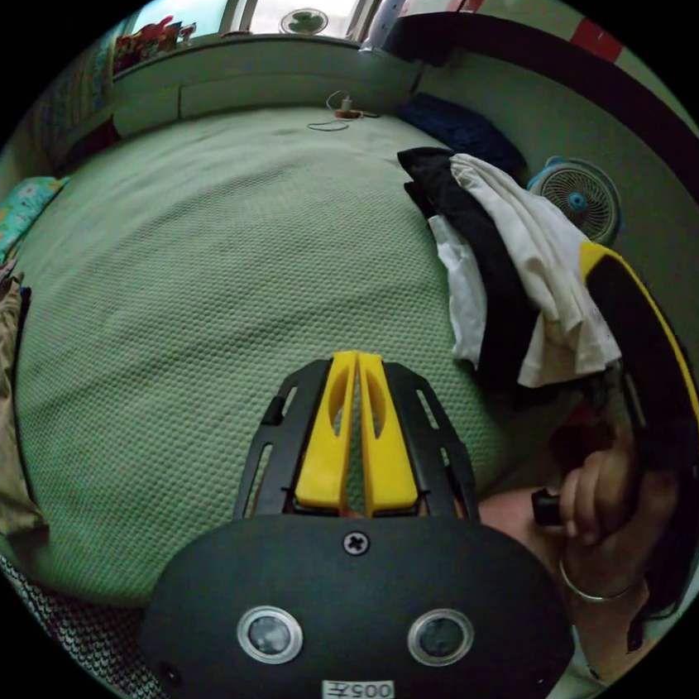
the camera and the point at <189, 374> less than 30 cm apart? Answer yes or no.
yes

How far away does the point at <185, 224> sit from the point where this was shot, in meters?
0.257 m

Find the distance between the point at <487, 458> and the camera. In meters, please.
0.193 m

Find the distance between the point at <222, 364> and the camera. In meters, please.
0.193 m

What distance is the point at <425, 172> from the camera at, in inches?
10.2 in

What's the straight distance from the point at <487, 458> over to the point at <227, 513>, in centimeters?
24.5 cm

